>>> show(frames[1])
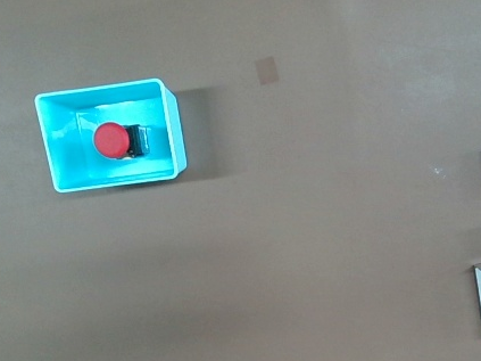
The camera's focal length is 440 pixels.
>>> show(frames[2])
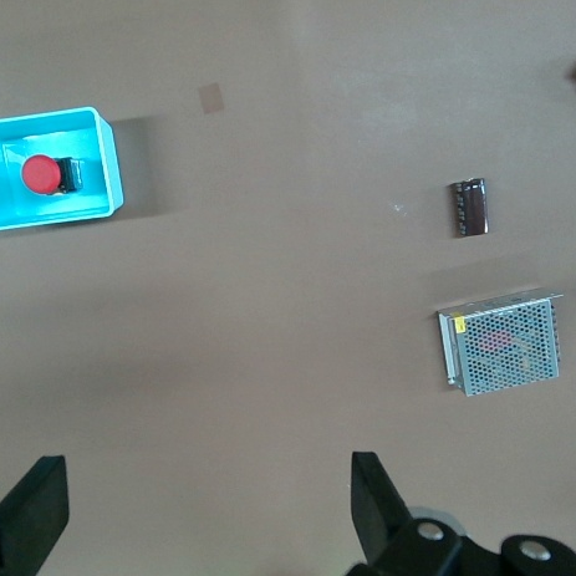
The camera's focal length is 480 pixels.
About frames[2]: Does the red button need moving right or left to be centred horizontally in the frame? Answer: right
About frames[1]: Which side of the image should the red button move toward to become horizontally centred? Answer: right
